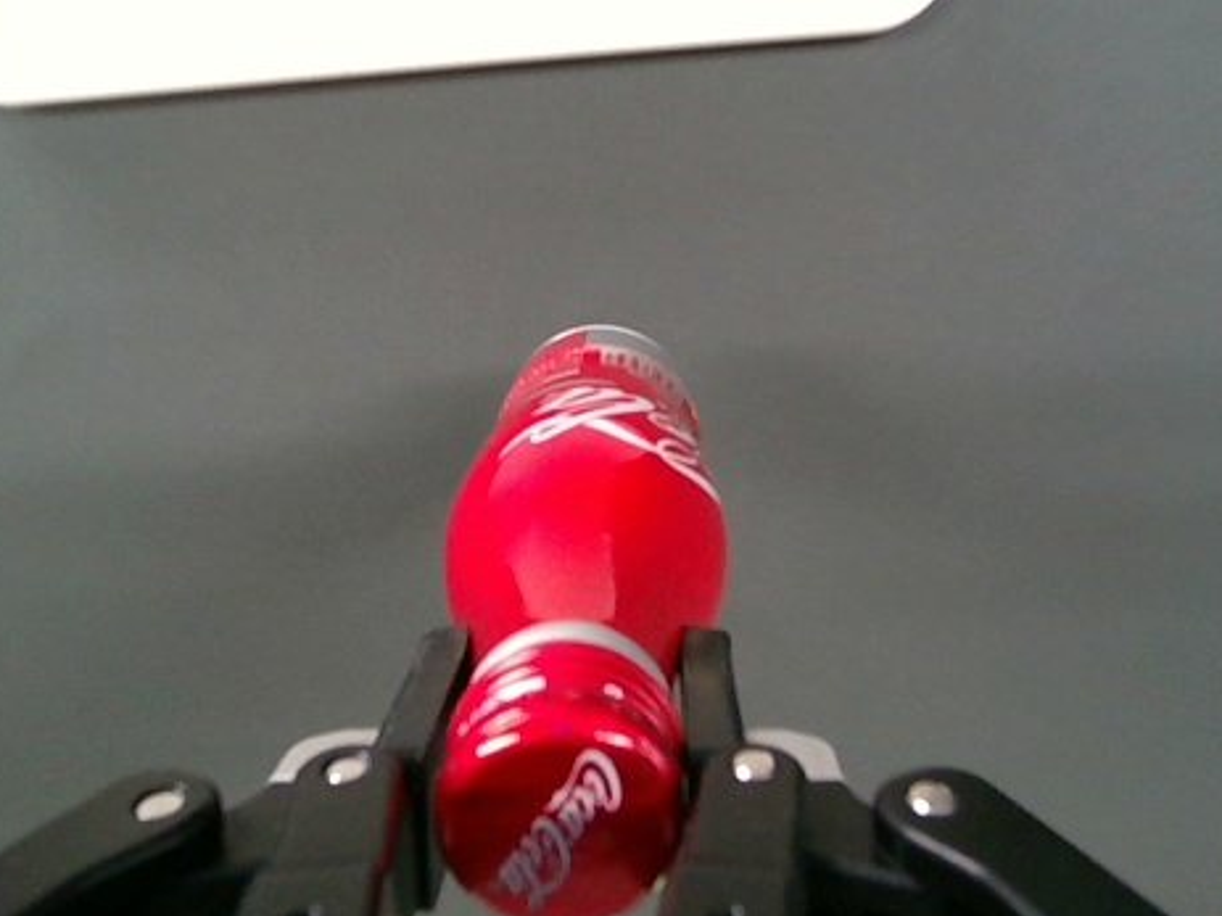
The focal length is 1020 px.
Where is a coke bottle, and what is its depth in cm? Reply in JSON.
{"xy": [589, 534], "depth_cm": 15.8}
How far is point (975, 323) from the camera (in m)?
0.394
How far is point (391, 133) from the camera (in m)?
0.369
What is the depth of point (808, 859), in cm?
9.6
